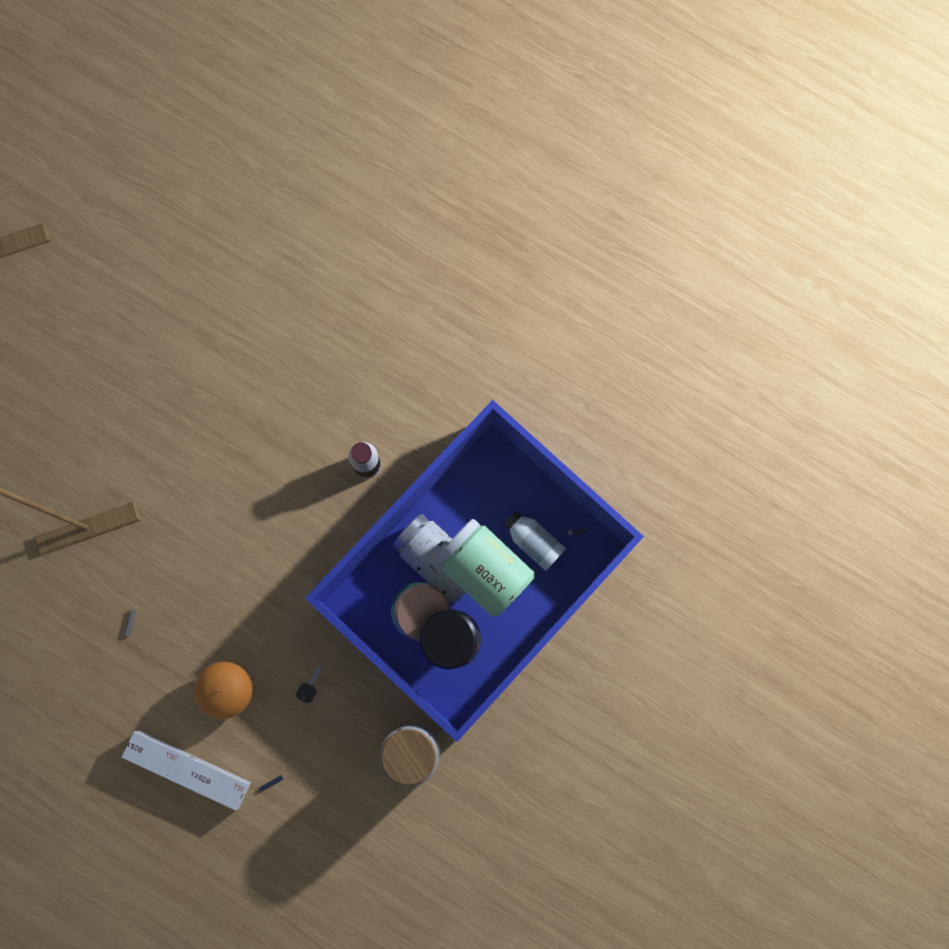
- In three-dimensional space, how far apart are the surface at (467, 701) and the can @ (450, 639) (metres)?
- The distance of the surface at (467, 701) from the can @ (450, 639) is about 0.15 m.
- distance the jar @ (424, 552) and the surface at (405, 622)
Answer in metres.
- The real-world distance between the jar @ (424, 552) and the surface at (405, 622) is approximately 0.11 m.
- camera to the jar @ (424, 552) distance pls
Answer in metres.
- From the viewpoint of this photo, the jar @ (424, 552) is 1.98 m away.
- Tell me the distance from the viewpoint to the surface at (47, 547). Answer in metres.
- The camera sees the surface at (47, 547) at a depth of 2.04 m.
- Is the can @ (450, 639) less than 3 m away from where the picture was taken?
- yep
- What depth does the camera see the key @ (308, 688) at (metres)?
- The range from the camera to the key @ (308, 688) is 2.02 m.
